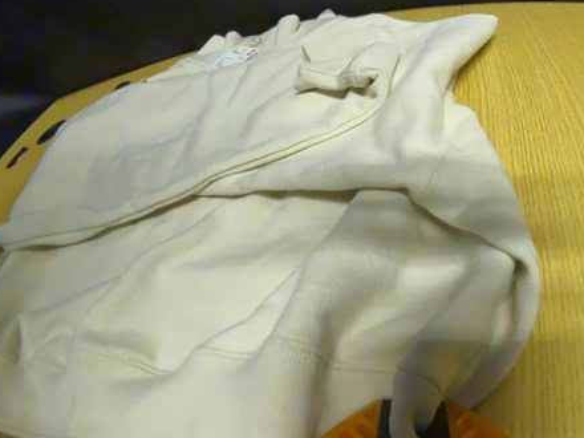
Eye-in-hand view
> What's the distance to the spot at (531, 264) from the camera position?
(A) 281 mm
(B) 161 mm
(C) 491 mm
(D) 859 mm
(B) 161 mm
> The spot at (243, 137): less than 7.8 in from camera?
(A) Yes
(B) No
(B) No
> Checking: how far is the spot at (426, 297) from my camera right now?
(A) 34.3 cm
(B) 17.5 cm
(B) 17.5 cm
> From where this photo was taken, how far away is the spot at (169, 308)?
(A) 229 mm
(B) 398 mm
(A) 229 mm
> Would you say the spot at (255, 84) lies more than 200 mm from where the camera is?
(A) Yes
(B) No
(A) Yes
